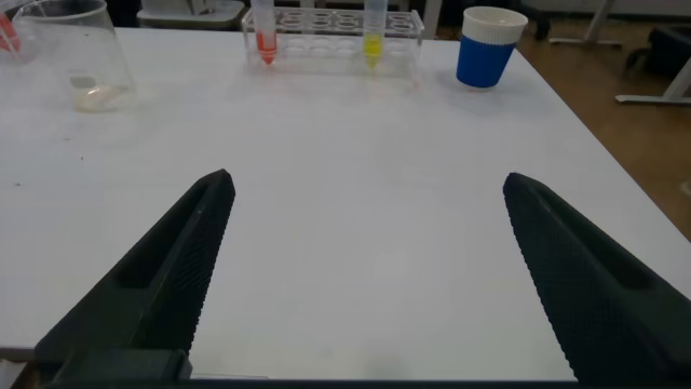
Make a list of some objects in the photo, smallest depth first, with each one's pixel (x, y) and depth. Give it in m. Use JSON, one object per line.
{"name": "glass beaker", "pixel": [78, 40], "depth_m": 0.353}
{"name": "blue paper cup", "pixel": [490, 35], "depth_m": 0.426}
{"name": "tube with red liquid", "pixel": [260, 17], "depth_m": 0.460}
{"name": "tube with yellow liquid", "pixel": [375, 16], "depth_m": 0.469}
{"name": "clear test tube rack", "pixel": [309, 40], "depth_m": 0.525}

